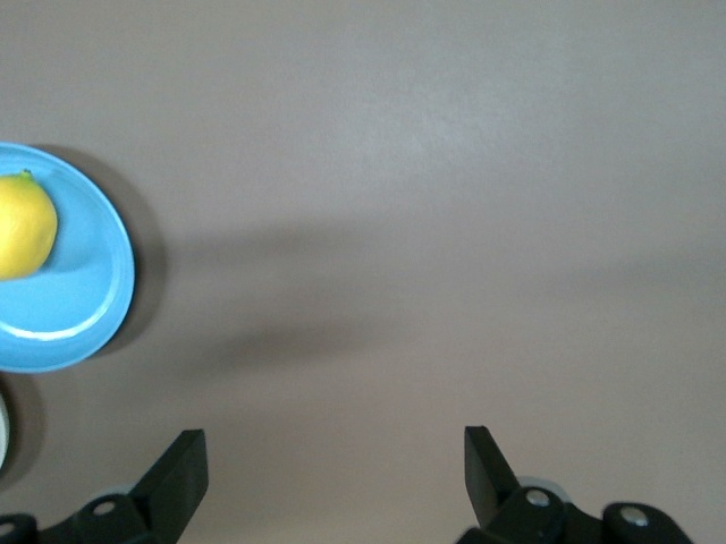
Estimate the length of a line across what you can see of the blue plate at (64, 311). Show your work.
Real size ≈ 17.8 cm
Opposite edges: (67, 163), (67, 365)
Size in pixels = 365 - 163 = 202 px
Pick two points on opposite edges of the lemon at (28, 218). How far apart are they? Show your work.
Real size ≈ 8.5 cm
Opposite edges: (28, 171), (28, 274)
Size in pixels = 274 - 171 = 103 px
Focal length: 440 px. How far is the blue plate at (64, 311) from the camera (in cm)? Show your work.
Distance from the camera = focal length * real size / size in pixels = 440 * 17.8 / 202 = 38.8 cm
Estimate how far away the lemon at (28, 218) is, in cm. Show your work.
Distance from the camera = focal length * real size / size in pixels = 440 * 8.5 / 103 = 36.3 cm
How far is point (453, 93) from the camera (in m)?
0.378
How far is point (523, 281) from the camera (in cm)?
41.5
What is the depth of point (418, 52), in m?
0.370
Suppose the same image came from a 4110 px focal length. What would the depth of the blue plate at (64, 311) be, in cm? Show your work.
Distance from the camera = focal length * real size / size in pixels = 4110 * 17.8 / 202 = 362.2 cm
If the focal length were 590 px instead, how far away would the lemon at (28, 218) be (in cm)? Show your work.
Distance from the camera = focal length * real size / size in pixels = 590 * 8.5 / 103 = 48.7 cm
